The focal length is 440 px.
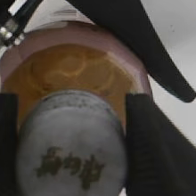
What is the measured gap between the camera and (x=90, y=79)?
15.2 centimetres

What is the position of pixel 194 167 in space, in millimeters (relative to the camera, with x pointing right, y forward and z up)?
(18, 86, -13)

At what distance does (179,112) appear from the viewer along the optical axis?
34.0 centimetres

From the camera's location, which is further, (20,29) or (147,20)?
(147,20)

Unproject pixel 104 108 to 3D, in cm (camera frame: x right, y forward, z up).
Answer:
(0.2, 11.1, -0.3)

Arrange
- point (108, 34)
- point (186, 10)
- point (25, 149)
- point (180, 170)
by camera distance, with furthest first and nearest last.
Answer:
point (186, 10), point (108, 34), point (25, 149), point (180, 170)

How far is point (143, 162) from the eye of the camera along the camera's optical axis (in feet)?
0.322

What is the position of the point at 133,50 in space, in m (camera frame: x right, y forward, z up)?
(0.014, 0.172, 0.019)

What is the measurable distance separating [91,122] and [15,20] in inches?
2.11

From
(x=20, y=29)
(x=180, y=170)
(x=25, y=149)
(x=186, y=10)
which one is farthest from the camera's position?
(x=186, y=10)

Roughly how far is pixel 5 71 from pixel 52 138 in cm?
5.3

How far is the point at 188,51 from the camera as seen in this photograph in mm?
328

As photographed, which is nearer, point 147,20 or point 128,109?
point 128,109

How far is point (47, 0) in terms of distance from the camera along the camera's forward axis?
30.7cm

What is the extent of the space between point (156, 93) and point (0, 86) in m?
0.199

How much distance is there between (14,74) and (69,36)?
0.078ft

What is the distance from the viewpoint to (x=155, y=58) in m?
0.174

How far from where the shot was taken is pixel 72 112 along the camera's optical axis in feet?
0.352

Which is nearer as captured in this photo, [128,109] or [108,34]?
[128,109]

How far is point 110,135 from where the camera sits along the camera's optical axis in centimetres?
10.9

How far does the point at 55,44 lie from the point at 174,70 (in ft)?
0.175

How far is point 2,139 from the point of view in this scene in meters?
0.095

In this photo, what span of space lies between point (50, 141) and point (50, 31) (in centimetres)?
6.3
